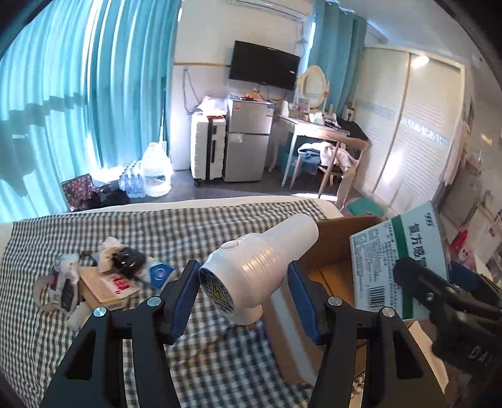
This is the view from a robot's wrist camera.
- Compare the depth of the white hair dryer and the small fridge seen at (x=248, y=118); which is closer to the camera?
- I'd say the white hair dryer.
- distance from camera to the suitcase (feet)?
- Approximately 4.9 feet.
